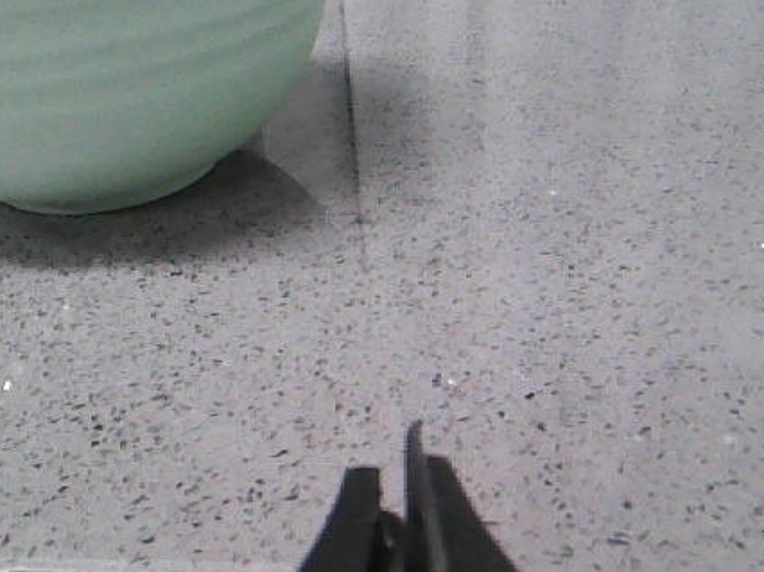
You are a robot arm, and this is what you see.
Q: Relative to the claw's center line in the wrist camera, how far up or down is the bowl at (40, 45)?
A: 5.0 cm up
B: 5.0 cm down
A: A
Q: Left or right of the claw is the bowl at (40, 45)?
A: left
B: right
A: A
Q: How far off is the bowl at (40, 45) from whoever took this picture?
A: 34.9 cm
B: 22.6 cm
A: B
